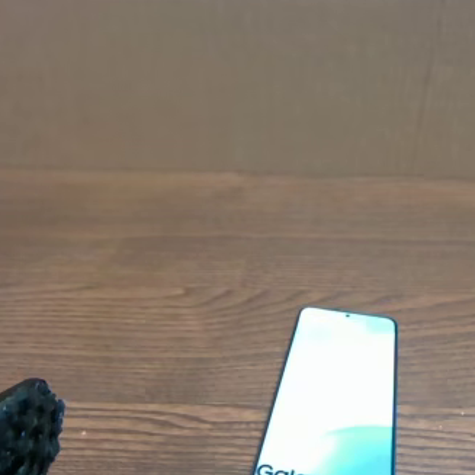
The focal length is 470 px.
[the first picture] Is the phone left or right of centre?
right
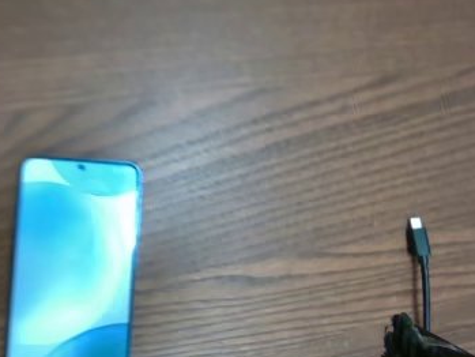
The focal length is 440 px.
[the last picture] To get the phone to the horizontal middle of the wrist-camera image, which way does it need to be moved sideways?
right
